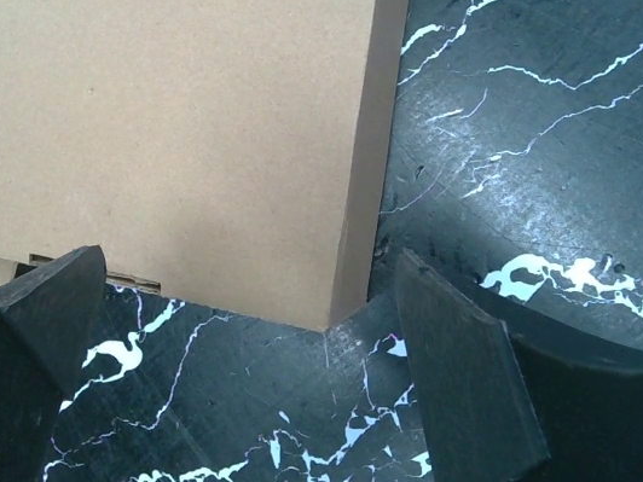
- the cardboard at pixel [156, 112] approach depth from fingertips: 6.2 cm
- the cardboard lateral position vs fingertips: left by 3.3 cm
